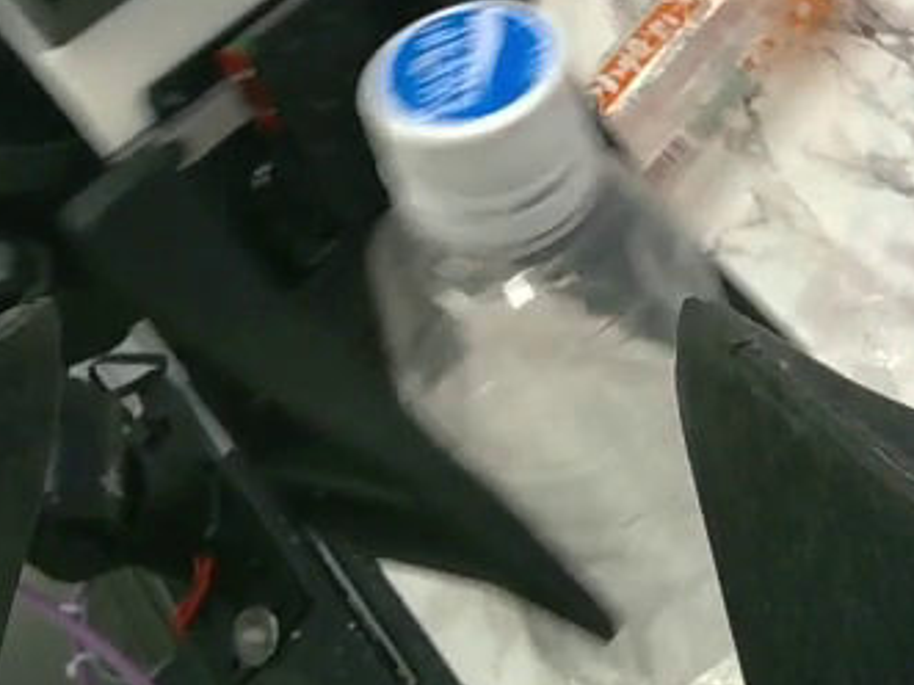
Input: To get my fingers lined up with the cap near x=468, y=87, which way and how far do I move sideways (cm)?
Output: 1.5 cm right
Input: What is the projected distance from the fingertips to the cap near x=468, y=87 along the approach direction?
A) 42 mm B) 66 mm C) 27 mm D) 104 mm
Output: C
